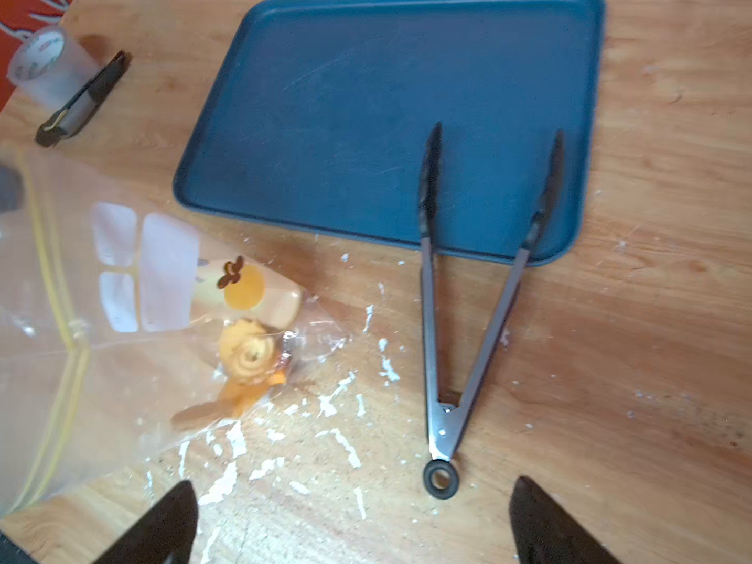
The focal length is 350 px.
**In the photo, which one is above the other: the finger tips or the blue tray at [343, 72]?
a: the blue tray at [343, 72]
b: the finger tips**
a

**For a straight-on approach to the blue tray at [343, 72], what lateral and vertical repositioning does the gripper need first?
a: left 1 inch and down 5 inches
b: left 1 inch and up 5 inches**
b

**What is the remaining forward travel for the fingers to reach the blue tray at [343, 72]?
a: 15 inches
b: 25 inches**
a

